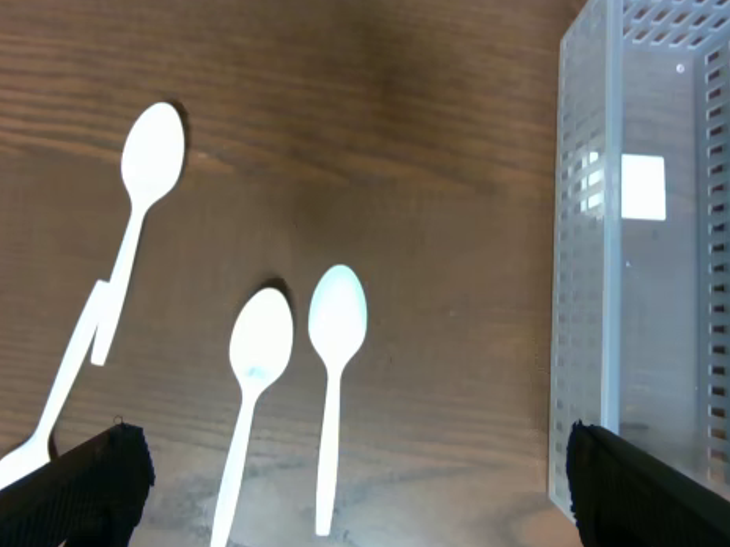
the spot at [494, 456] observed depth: 33.4 cm
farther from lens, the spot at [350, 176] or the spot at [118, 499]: the spot at [350, 176]
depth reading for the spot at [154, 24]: 33.7 cm
